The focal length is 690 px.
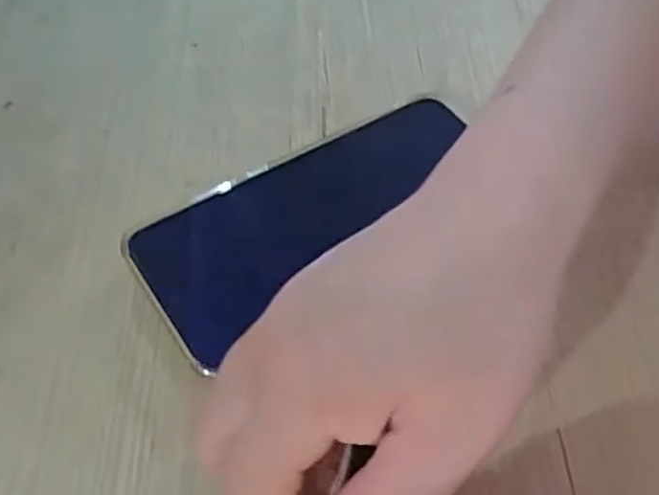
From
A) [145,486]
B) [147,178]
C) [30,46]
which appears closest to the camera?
[145,486]

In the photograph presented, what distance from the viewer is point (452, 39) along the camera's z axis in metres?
0.362

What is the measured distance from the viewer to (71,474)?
0.237 m

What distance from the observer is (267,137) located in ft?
1.088

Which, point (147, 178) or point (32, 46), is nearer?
point (147, 178)

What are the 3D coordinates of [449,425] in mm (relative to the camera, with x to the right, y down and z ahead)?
(30, 44, 168)

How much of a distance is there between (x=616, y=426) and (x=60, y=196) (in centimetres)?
24.6

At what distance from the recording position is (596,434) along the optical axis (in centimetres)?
24.2

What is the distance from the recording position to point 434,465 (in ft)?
0.556

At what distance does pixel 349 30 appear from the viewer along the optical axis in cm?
36.8

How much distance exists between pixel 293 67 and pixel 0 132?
0.144 meters

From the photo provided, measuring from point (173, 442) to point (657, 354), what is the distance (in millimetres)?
183

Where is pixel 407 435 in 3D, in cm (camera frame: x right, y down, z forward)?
(2.0, 4.7, 17.0)

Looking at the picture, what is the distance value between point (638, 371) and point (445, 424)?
0.126 meters

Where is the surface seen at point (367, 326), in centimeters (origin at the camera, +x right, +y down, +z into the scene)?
(1.0, 2.1, 18.2)

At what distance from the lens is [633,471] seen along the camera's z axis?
0.773 feet

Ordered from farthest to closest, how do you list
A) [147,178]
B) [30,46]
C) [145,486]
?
[30,46] > [147,178] > [145,486]

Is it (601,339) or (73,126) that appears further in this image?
(73,126)

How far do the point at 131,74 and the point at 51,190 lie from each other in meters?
0.073

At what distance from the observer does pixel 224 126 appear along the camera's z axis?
1.090 feet

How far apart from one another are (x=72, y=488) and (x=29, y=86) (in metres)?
0.202

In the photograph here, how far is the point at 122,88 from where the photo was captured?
340 mm

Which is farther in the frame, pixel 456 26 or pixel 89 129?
pixel 456 26
